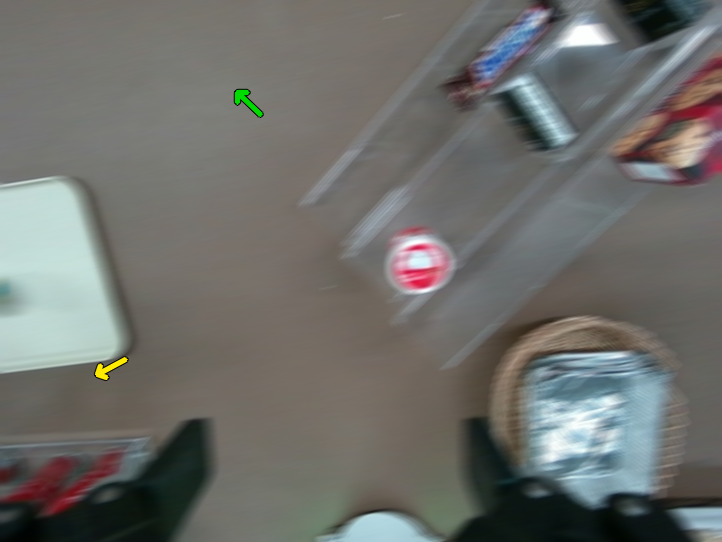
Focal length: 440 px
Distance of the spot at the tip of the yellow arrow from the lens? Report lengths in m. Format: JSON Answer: {"result_m": 0.650}
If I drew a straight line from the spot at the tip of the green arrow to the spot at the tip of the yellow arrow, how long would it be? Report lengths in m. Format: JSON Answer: {"result_m": 0.464}
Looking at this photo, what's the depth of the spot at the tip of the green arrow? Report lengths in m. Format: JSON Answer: {"result_m": 0.543}
